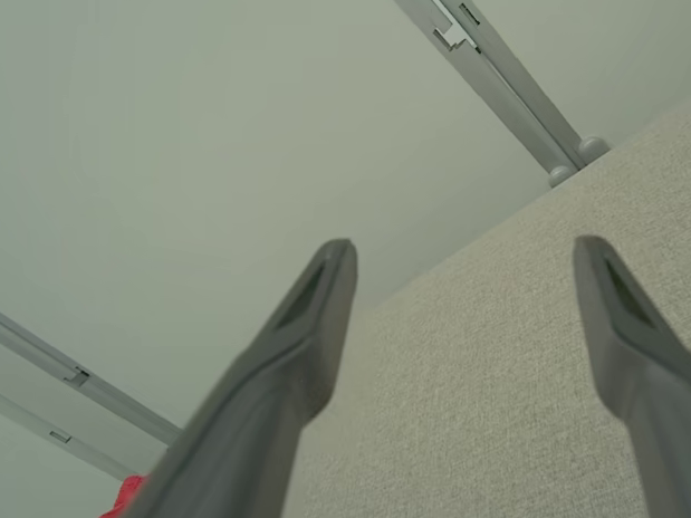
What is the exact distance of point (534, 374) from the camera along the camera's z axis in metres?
0.30

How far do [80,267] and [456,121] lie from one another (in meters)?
0.68

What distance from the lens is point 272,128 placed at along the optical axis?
0.79 m

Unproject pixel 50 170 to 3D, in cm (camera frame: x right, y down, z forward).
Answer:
(-44.1, -13.8, 91.2)

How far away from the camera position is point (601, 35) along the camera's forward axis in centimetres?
61.7

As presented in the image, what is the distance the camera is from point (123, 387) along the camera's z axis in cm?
117.4

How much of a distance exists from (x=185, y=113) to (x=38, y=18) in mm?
219

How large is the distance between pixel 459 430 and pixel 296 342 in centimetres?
26.4

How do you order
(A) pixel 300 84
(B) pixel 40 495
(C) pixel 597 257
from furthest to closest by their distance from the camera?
(B) pixel 40 495 → (A) pixel 300 84 → (C) pixel 597 257

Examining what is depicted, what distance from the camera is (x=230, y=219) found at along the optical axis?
892 mm

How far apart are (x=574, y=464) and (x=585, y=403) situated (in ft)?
0.10

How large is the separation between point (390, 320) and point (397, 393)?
11.6 cm

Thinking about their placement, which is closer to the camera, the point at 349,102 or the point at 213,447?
the point at 213,447

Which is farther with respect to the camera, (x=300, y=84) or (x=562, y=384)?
(x=300, y=84)

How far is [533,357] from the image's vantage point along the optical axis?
31.0 centimetres

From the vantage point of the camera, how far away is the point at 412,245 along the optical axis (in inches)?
33.36

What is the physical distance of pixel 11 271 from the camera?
1.05 metres

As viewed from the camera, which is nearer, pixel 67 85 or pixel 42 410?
pixel 67 85

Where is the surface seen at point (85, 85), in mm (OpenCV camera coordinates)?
(-357, -243, 815)

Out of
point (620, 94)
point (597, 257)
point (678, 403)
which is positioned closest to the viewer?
point (678, 403)

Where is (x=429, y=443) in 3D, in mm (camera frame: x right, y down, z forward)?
(52, 112, 340)

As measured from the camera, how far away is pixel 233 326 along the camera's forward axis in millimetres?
1021

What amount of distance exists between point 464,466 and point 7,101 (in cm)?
85.0
